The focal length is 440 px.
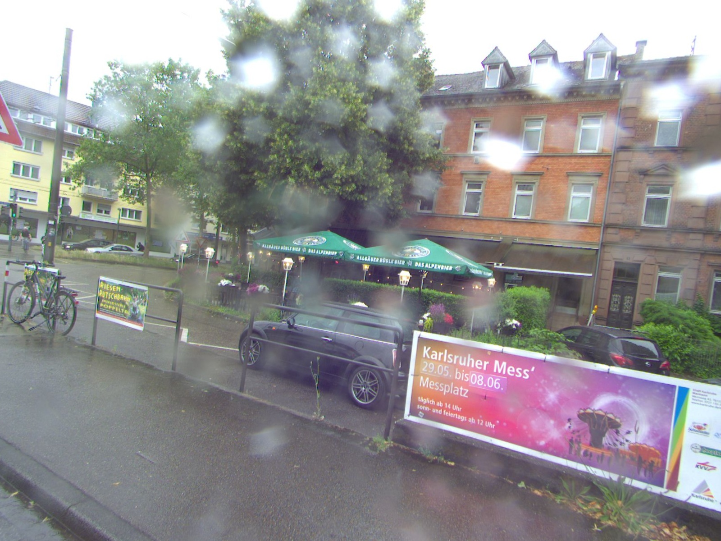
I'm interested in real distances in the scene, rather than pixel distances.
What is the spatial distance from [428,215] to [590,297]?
9716 mm

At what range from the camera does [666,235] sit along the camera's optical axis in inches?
826

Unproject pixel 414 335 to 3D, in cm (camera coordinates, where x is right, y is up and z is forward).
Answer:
(89, -104, 731)

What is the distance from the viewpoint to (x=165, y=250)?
59.1m

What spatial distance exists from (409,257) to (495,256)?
1027 centimetres

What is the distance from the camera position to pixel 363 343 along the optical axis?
6.75 m

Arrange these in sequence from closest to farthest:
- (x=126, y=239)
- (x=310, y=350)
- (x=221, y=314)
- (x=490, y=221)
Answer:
(x=310, y=350), (x=221, y=314), (x=490, y=221), (x=126, y=239)

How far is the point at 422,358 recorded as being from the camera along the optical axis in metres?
7.05

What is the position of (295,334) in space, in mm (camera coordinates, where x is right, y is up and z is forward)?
(-1079, -1029, 7371)

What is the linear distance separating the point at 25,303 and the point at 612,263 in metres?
23.1

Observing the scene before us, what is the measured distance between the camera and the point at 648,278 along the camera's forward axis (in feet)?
69.4

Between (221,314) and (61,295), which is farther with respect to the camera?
(221,314)

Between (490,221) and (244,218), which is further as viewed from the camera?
(490,221)

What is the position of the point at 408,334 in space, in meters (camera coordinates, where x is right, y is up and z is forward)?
(0.77, -1.00, 7.16)

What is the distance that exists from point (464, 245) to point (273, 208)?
11.2 metres

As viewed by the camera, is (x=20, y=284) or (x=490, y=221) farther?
(x=490, y=221)

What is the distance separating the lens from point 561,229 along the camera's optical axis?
23.2 m

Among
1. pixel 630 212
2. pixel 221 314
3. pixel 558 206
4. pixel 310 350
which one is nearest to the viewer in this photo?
pixel 310 350

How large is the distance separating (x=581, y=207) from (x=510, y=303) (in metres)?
13.9

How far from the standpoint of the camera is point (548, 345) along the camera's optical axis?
10.5 meters

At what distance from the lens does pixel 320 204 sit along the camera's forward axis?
20897 millimetres

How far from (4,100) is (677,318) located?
61.3 ft

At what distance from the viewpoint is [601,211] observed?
2240 cm
